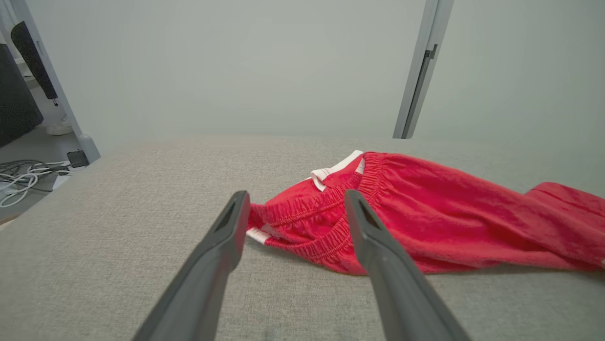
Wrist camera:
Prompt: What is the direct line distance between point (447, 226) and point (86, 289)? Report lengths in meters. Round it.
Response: About 0.30m.

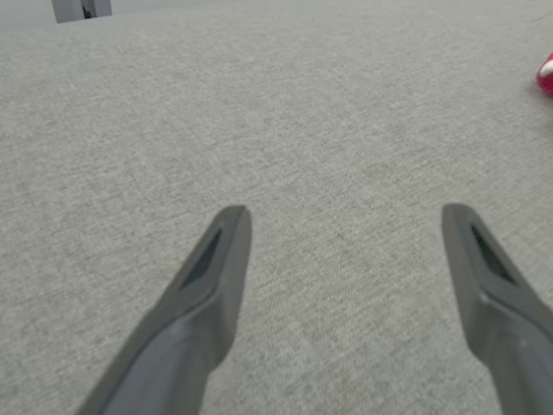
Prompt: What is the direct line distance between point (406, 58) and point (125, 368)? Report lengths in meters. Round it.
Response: About 0.26m.

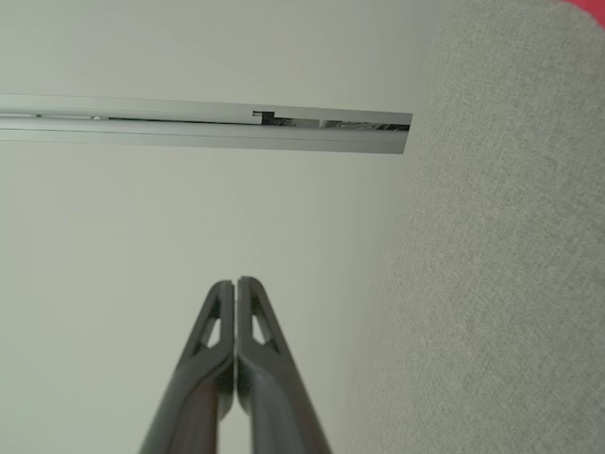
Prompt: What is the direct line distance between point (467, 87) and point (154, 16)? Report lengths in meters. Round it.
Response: About 0.50m.

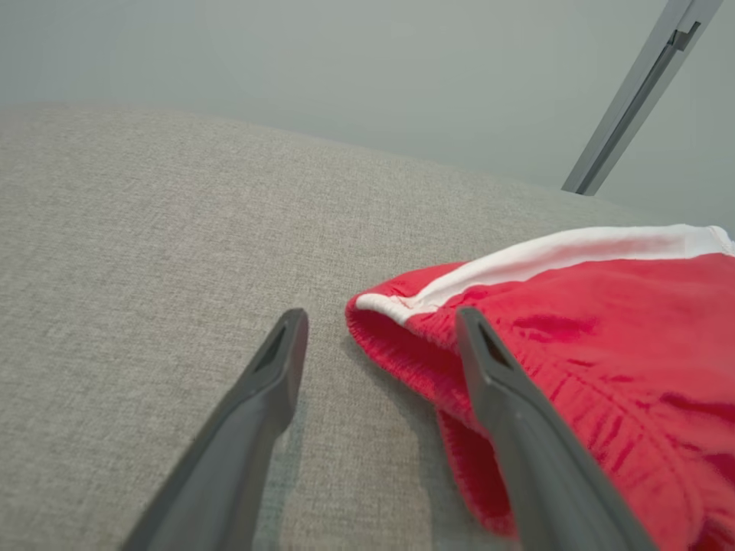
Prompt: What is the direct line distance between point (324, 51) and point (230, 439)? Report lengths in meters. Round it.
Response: About 0.56m.

